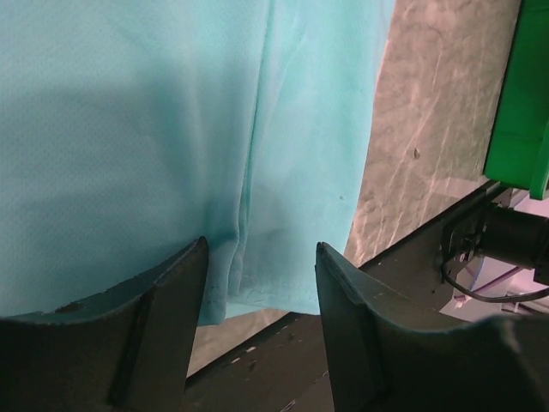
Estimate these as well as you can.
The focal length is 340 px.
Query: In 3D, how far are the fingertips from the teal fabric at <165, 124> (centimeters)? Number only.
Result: 6.5
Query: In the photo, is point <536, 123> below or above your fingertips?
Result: above
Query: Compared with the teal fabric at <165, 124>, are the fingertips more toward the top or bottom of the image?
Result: bottom
